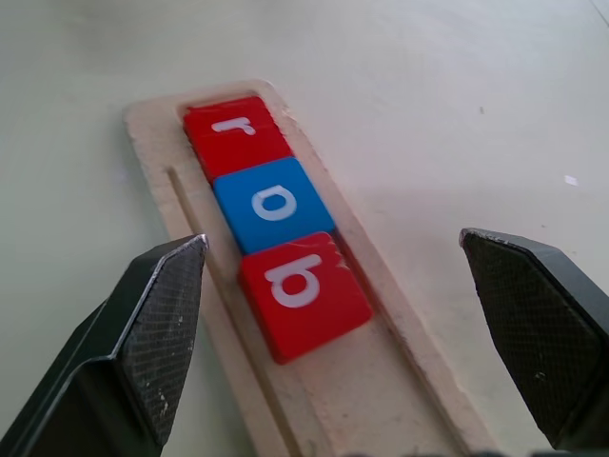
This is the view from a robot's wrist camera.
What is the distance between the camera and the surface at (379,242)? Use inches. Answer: 5.2in or so.
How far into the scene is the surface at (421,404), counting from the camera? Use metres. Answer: Looks like 0.108m.
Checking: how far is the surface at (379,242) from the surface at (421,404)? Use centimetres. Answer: I get 5.3cm.
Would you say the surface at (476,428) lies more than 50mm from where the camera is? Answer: Yes.
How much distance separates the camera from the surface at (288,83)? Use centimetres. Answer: About 16.9cm from the camera.
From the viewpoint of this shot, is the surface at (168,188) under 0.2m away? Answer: Yes.
